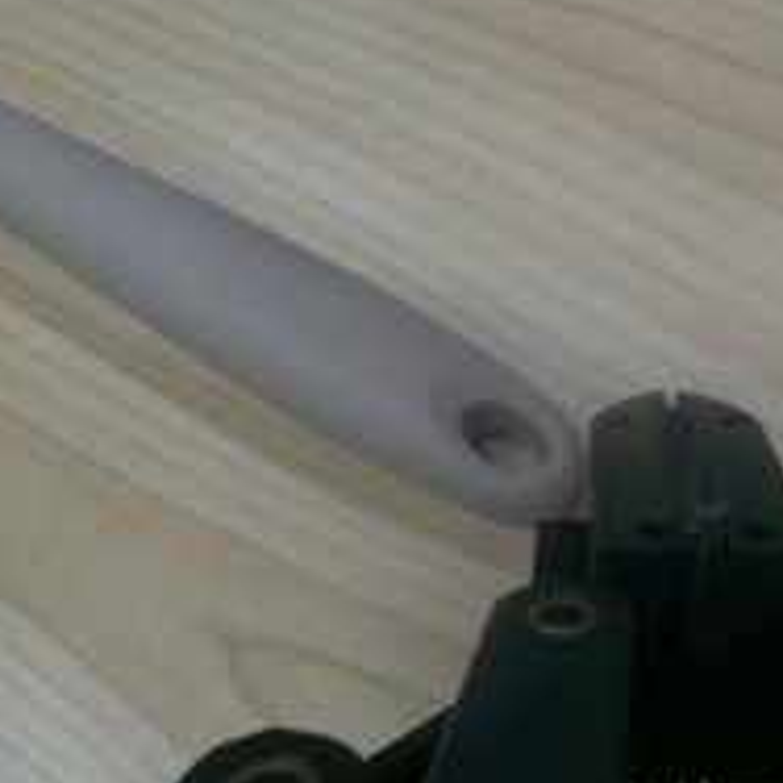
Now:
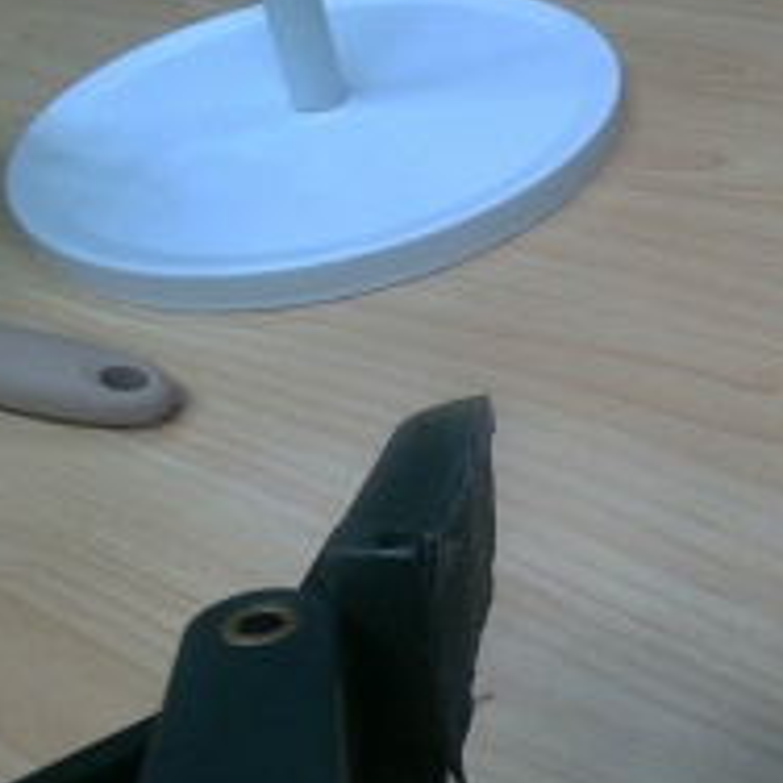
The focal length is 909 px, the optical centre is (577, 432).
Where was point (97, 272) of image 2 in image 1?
out of view
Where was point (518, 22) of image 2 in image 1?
out of view
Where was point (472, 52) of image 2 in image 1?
out of view
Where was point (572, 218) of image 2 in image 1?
out of view
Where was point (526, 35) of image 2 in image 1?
out of view
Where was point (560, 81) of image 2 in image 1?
out of view
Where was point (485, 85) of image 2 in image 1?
out of view
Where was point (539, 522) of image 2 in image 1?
[472, 223]
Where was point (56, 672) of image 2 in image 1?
out of view
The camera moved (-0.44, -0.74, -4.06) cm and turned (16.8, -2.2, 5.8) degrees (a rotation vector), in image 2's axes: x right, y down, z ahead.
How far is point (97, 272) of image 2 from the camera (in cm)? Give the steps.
In image 1: out of view, so can't triangulate
Depth ≈ 25.6 cm
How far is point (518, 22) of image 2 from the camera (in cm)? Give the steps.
In image 1: out of view, so can't triangulate
Depth ≈ 34.9 cm
